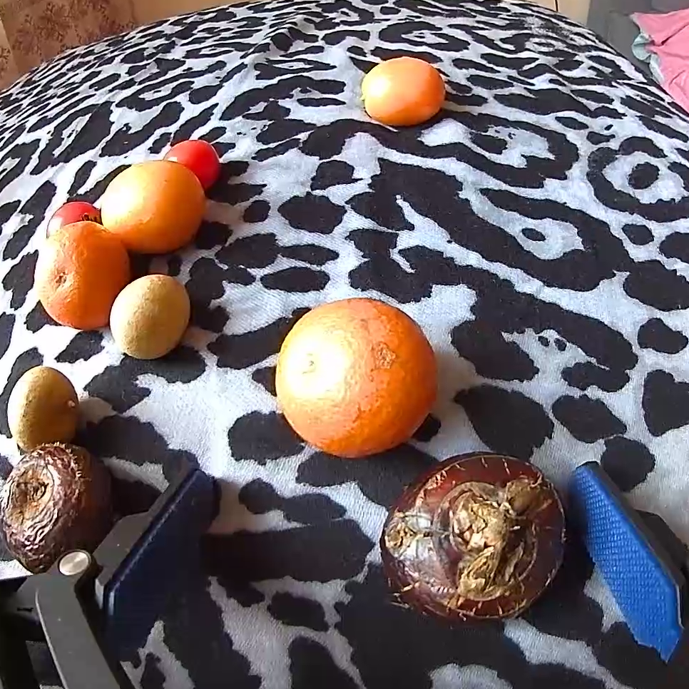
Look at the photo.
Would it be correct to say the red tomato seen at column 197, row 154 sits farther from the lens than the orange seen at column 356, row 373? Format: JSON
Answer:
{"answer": "yes"}
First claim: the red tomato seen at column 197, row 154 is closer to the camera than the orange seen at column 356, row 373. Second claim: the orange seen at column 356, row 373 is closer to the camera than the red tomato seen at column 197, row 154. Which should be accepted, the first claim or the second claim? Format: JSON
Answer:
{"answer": "the second claim"}
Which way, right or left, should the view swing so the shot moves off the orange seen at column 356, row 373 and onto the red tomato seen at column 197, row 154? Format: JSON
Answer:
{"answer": "left"}
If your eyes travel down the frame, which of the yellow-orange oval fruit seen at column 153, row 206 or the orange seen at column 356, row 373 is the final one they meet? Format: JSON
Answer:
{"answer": "the orange"}
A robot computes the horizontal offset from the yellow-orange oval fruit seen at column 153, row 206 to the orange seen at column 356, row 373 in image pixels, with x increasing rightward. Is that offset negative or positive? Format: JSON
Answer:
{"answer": "positive"}
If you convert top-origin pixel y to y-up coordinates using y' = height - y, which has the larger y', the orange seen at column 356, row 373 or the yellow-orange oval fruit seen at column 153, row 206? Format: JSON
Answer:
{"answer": "the yellow-orange oval fruit"}
